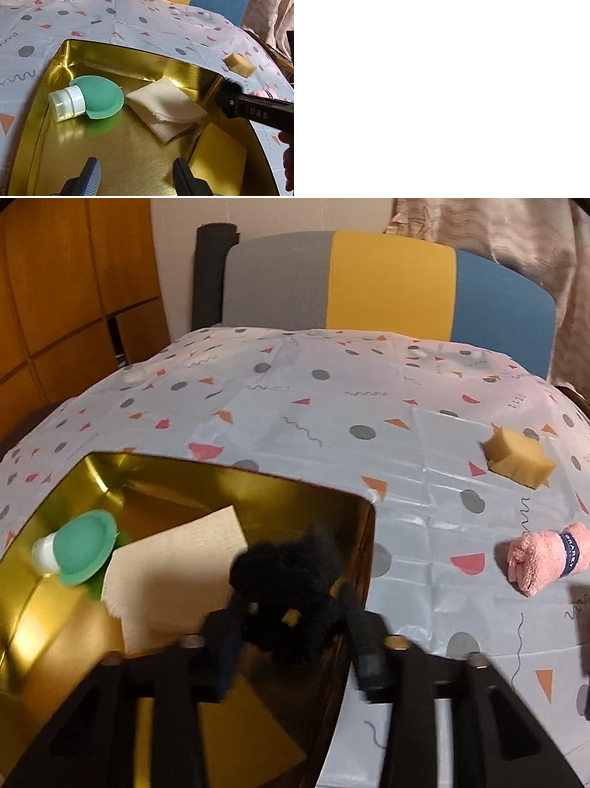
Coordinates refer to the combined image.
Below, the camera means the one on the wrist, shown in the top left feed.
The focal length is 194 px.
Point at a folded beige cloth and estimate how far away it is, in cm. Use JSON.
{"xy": [165, 108], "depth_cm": 24.8}
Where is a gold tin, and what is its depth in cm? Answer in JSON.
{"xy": [37, 118], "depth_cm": 18.0}
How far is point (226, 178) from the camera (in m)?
0.189
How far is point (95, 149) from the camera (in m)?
0.207
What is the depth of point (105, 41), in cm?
36.0
